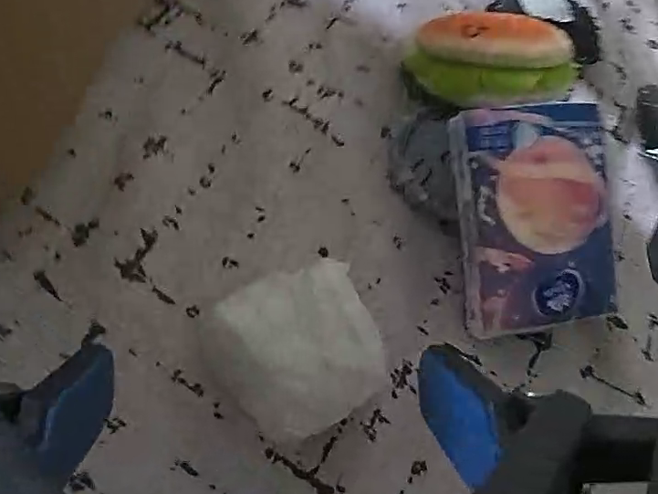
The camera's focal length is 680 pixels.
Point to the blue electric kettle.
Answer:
I don't see any blue electric kettle in this image.
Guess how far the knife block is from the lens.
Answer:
I can't spot any knife block.
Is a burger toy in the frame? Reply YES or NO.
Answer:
YES
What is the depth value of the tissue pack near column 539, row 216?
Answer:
about 194 millimeters
